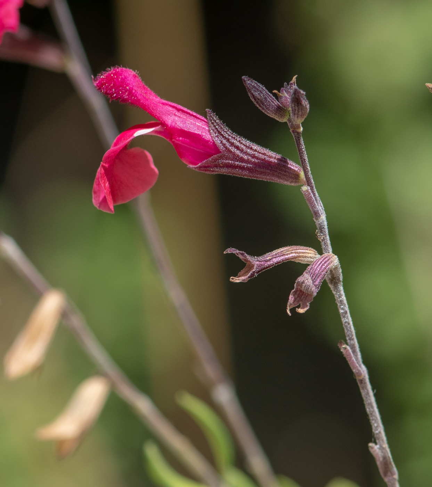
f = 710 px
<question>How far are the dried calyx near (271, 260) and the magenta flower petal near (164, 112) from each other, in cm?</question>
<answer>2.2 centimetres</answer>
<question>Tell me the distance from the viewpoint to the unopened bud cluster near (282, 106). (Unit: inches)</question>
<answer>2.6 inches</answer>
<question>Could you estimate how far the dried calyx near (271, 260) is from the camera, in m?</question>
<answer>0.065 metres</answer>
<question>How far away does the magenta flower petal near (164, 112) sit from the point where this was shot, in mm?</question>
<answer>76 millimetres</answer>
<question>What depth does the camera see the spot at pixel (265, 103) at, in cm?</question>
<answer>6.6 centimetres</answer>
